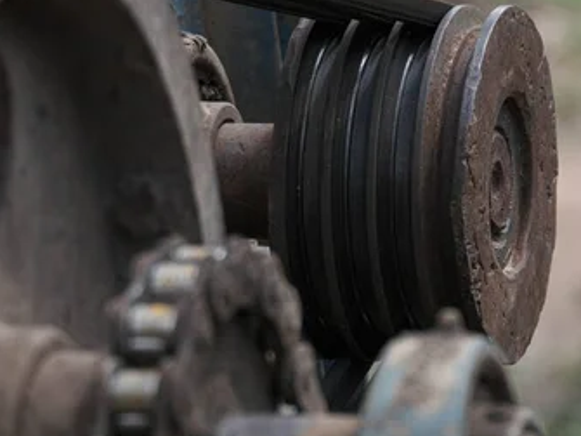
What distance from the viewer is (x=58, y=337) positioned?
3.06 meters

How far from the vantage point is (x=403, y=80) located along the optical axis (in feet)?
14.6

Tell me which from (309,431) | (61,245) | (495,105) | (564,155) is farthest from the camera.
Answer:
(564,155)

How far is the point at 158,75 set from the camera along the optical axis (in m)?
3.25

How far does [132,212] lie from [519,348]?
54.9 inches

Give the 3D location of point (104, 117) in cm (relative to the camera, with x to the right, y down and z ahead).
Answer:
(-16, -9, 332)

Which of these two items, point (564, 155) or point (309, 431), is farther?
point (564, 155)

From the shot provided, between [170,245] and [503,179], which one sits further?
[503,179]

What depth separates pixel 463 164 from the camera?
4.26m

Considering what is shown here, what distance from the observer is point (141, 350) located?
8.90 feet

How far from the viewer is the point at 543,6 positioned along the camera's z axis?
27.3 meters

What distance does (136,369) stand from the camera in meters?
2.71

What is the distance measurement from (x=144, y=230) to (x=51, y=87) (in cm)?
16

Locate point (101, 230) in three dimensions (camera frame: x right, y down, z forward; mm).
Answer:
(-170, 11, 3395)

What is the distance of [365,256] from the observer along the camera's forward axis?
14.6ft

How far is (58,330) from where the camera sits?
3.12m

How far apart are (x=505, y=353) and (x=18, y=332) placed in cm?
164

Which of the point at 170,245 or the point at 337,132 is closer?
the point at 170,245

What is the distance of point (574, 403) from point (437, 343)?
10123 mm

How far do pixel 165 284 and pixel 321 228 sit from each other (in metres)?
1.64

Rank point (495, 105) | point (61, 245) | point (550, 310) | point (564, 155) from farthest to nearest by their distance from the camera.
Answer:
point (564, 155) → point (550, 310) → point (495, 105) → point (61, 245)

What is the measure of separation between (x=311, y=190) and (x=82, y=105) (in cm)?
112

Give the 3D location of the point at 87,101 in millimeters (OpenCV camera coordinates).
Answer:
(-179, -103, 3333)
